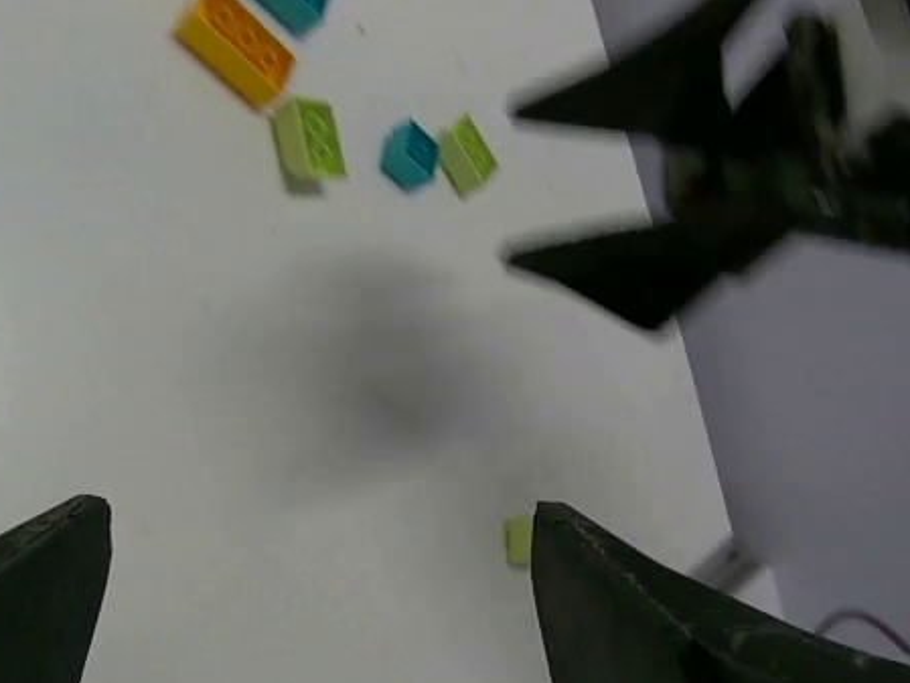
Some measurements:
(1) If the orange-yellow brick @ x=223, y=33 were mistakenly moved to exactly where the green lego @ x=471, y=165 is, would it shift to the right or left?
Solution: right
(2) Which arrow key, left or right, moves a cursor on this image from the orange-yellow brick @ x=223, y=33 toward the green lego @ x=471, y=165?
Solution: right
